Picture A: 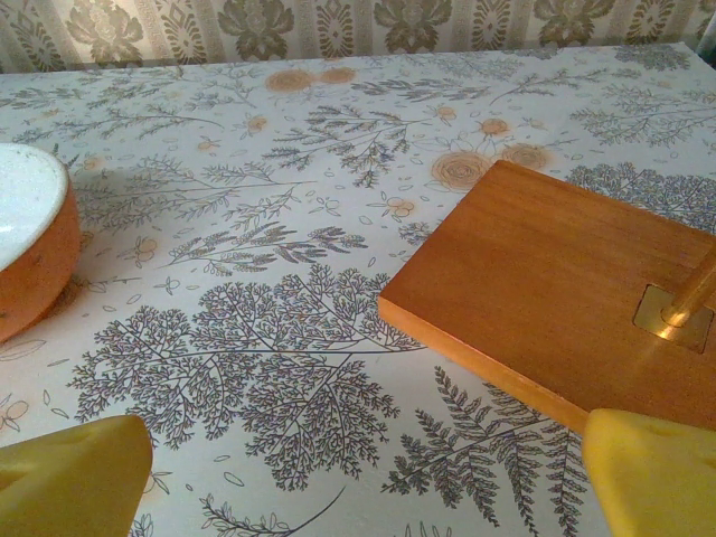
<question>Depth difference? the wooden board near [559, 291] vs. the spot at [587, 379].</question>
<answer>Approximately 2.8cm.</answer>
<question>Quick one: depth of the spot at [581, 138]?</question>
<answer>Approximately 29.4cm.</answer>
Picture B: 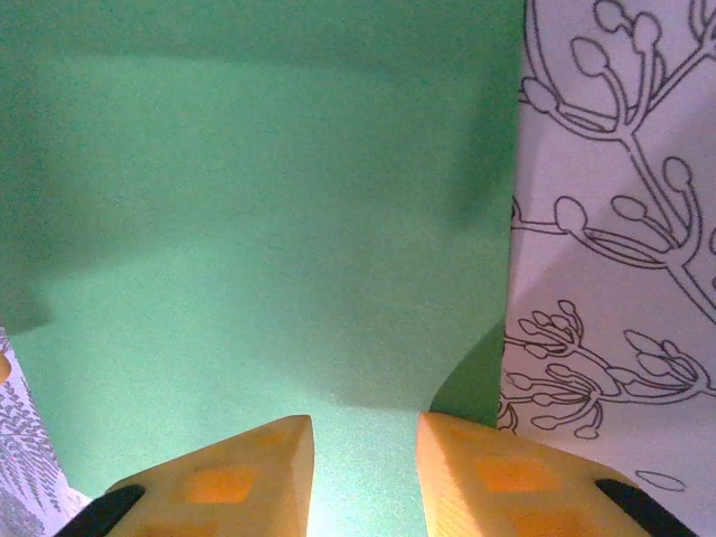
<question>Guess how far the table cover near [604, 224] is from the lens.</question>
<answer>Approximately 6.3cm.</answer>
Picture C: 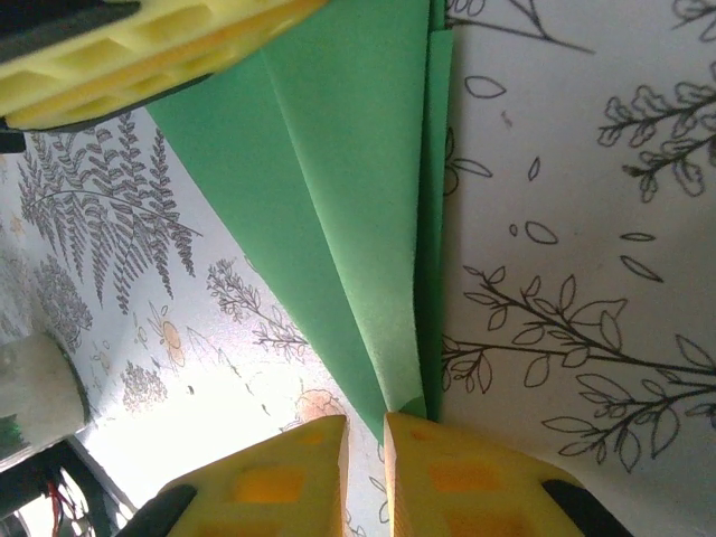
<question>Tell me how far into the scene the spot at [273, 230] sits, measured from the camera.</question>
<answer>Approximately 10.1cm.</answer>
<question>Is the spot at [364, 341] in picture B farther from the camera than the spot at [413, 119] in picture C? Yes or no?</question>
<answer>Yes.</answer>
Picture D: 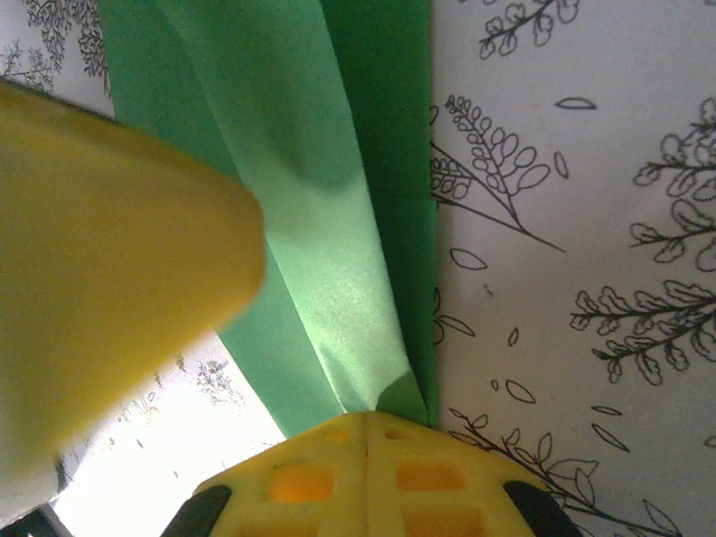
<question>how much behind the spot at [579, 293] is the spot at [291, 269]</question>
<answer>Approximately 2.9cm.</answer>
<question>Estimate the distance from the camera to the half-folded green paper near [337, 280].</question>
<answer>Approximately 8.5cm.</answer>
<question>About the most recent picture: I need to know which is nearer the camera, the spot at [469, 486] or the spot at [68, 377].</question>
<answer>The spot at [68, 377].</answer>
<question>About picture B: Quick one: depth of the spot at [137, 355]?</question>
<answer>Approximately 13.6cm.</answer>
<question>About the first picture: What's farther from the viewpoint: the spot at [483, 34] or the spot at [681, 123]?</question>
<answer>The spot at [483, 34].</answer>
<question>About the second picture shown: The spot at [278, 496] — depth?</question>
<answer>Approximately 6.0cm.</answer>
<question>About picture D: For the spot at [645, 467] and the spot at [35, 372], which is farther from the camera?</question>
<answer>The spot at [645, 467].</answer>
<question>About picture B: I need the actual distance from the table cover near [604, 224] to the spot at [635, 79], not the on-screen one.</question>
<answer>Approximately 1.9cm.</answer>
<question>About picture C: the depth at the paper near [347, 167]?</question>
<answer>Approximately 8.0cm.</answer>
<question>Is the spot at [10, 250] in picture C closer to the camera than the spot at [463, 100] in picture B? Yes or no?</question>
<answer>No.</answer>
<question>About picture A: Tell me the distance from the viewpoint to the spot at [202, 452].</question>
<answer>Approximately 16.9cm.</answer>
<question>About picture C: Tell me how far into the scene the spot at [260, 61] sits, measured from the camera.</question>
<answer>Approximately 8.8cm.</answer>
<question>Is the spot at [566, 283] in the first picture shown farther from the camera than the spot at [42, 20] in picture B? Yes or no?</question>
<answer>Yes.</answer>
